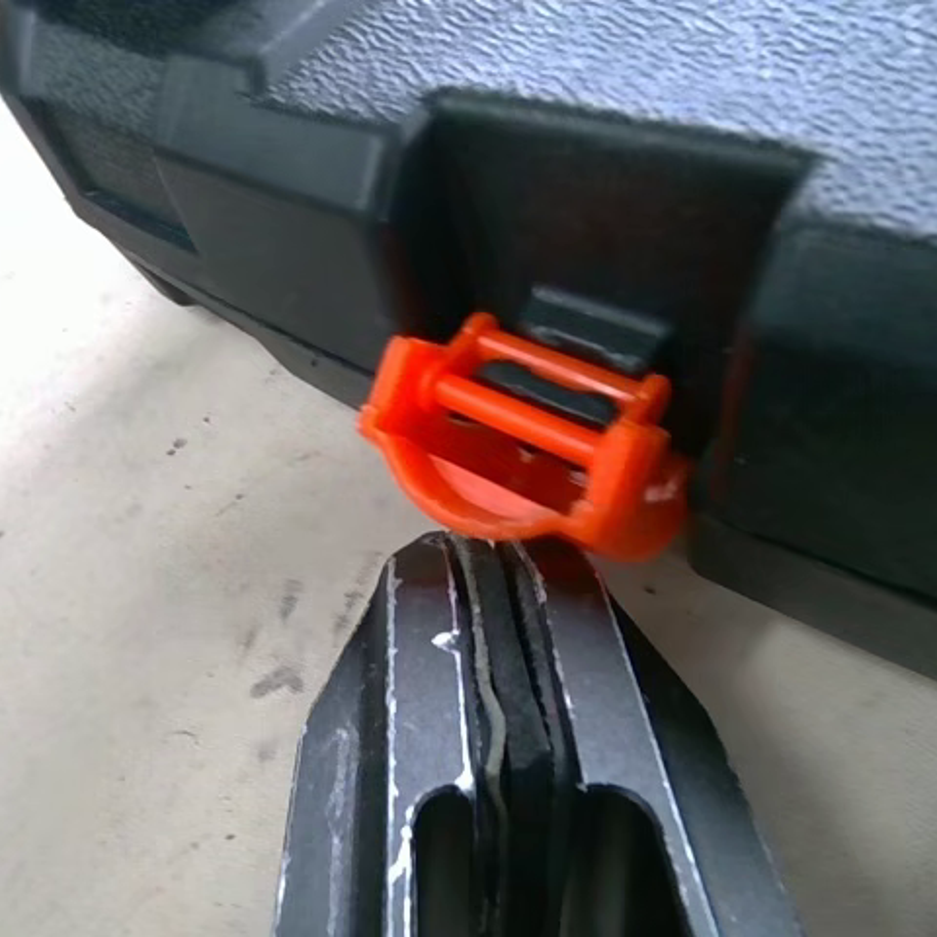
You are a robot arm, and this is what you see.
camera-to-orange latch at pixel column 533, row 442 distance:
69 mm
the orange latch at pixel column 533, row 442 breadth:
18 mm
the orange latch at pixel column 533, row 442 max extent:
33 mm
